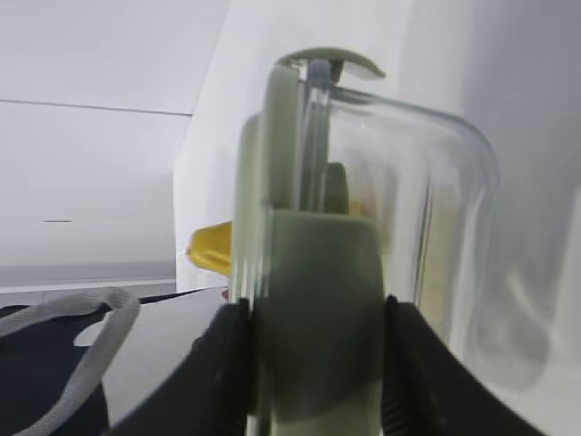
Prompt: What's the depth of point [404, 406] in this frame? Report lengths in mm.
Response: 88 mm, roughly.

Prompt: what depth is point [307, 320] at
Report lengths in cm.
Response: 10.8 cm or so.

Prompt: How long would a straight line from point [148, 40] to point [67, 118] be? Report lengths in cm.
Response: Straight line: 18.6 cm.

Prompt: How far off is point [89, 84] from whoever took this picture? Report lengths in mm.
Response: Looks like 690 mm.

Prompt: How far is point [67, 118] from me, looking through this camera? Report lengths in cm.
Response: Maybe 74.7 cm.

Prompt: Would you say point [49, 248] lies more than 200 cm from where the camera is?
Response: Nope.

